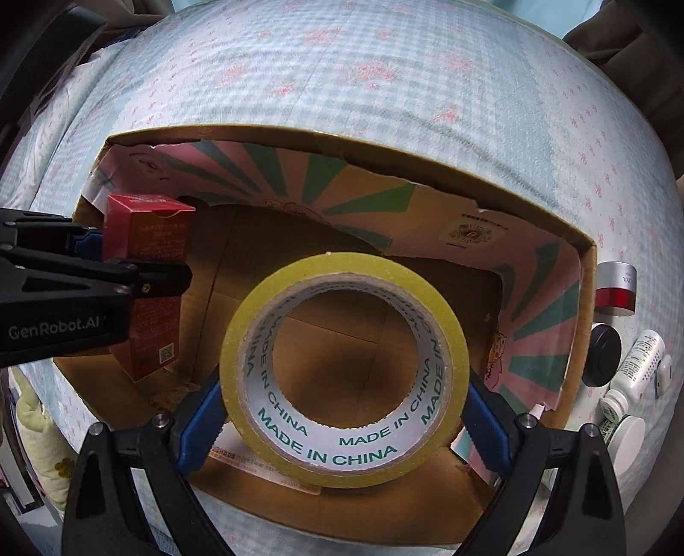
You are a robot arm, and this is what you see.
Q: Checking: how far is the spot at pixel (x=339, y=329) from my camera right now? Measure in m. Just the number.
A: 0.181
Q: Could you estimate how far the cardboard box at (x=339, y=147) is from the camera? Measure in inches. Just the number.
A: 3.7
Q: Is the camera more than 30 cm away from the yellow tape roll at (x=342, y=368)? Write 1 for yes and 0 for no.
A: 0
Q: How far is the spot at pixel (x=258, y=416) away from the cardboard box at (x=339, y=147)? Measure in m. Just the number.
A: 0.112
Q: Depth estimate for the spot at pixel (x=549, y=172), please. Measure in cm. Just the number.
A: 17.4
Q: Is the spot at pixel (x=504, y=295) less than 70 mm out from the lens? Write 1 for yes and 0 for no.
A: 0
